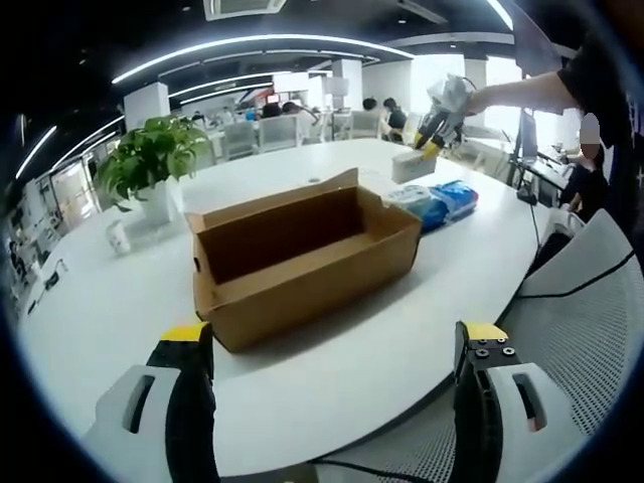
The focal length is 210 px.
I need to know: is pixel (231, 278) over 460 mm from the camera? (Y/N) N
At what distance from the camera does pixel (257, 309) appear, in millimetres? 193 mm
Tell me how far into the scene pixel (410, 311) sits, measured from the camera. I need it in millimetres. 257 mm
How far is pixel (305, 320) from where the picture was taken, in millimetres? 240 mm
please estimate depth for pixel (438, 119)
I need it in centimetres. 37.2 cm
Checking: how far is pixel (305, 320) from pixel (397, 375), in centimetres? 12.7 cm
